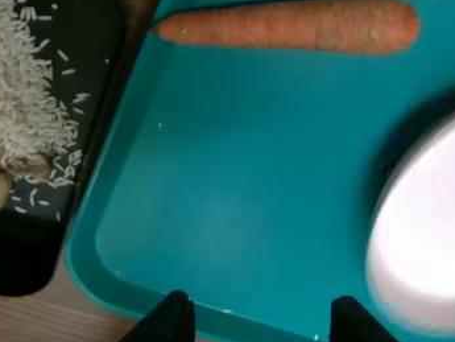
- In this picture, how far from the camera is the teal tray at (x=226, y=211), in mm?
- Approx. 272 millimeters.
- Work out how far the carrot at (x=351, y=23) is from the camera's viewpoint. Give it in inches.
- Approx. 7.9 inches.
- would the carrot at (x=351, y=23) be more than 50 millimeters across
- No.
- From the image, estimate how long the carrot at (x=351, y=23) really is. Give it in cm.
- Approx. 12.7 centimeters.
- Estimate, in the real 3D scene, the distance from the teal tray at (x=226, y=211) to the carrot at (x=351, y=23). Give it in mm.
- Approx. 137 millimeters.
